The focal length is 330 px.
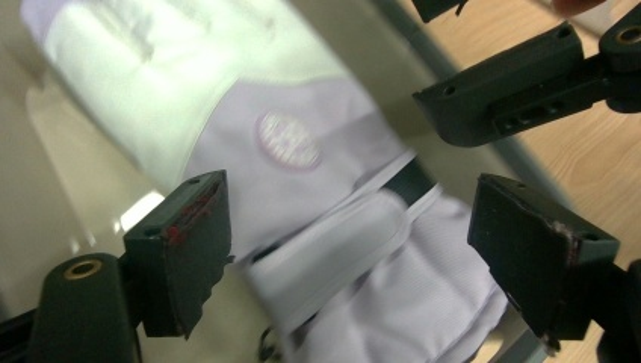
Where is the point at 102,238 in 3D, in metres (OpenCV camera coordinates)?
(-0.113, 0.029, 0.169)

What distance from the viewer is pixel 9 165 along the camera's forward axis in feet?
0.561

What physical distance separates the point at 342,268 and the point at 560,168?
23.8 centimetres

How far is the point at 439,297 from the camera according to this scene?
0.134 m

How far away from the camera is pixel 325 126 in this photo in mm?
150

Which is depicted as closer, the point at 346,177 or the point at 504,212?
the point at 504,212

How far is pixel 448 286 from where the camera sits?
13.6 centimetres

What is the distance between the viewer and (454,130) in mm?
106

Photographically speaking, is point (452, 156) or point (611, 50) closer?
point (611, 50)

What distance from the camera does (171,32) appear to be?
138 millimetres

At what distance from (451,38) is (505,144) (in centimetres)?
18.8

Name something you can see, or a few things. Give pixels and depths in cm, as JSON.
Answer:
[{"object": "tray", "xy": [68, 197], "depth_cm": 17.2}, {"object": "white glove", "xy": [250, 142], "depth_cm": 12.8}]

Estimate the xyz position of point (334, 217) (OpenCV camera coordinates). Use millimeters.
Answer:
(6, 14, 129)

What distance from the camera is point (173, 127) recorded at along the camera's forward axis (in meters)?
0.128

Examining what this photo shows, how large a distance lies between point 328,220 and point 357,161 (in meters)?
0.036

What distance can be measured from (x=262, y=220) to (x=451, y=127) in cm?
7.5

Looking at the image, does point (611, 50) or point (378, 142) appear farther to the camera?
point (378, 142)

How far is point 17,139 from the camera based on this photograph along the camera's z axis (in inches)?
6.94
